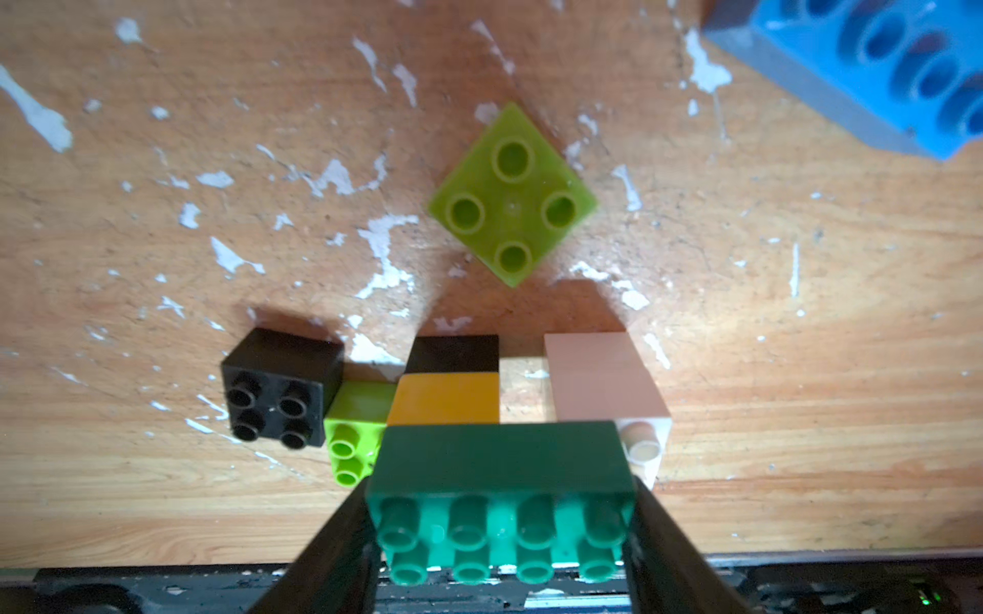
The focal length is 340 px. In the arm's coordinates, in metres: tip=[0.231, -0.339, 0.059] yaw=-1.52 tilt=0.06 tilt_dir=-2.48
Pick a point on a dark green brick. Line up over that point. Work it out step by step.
Dark green brick: at (500, 458)
Where the gripper would land: (497, 492)
Offset right in the image ~ 0.001 m
Offset up in the image ~ 0.018 m
Image right, in the arm's axes = (cos(yaw), sin(yaw)) = (cos(-1.52), sin(-1.52)) = (0.051, -0.999)
Image up, in the arm's axes = (-sin(yaw), cos(yaw)) = (0.999, 0.051)
Move = offset right * image right + offset up * image up = 0.001 * (0.051, -0.999) + 0.018 * (0.999, 0.051) = (0.018, 0.000) m
Goal = tip + move = (0.231, -0.339) + (0.018, 0.000) = (0.249, -0.339) m
Length of the move = sqrt(0.018**2 + 0.000**2) = 0.018 m
Lined up to begin with (within 0.02 m)? 0.018 < 0.02, so yes
